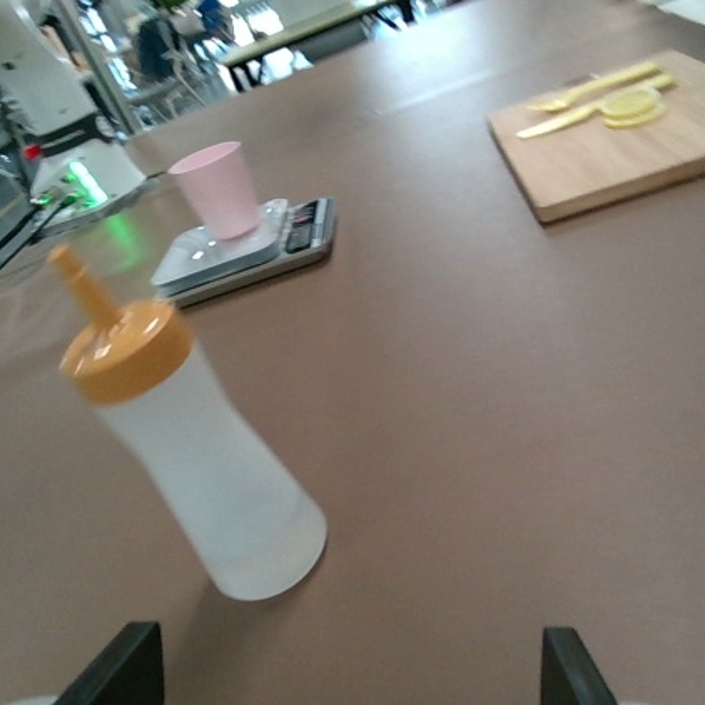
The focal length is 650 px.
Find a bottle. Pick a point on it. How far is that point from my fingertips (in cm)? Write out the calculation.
Where the fingertips would meet: pixel (357, 639), depth ≈ 16.4 cm
Bottle: pixel (137, 363), depth ≈ 25.5 cm
Ahead = object depth - fingertip depth = 25.5 - 16.4 = 9.1 cm
Right of the fingertips ≈ -9.3 cm
Down from the fingertips ≈ -7.6 cm
Straight-line distance = √(ahead² + right² + down²) = √(9.1² + (-9.3)² + (-7.6)²) = 15.1 cm
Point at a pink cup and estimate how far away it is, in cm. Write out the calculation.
Position in the image: (213, 176)
Opposite edges: (202, 151), (236, 236)
Size in pixels = √((236 - 202)² + (236 - 151)²) = 92 px
Real size ≈ 9.1 cm
Depth = focal length · real size / size in pixels = 650 · 9.1 / 92 = 64.3 cm
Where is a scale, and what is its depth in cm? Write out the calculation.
Position in the image: (201, 268)
Opposite edges: (151, 281), (335, 216)
Size in pixels = √((335 - 151)² + (281 - 216)²) = 195 px
Real size ≈ 21.0 cm
Depth = focal length · real size / size in pixels = 650 · 21.0 / 195 = 70.0 cm
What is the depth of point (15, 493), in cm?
51.5
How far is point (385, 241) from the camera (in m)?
0.66
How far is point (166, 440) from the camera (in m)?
0.28
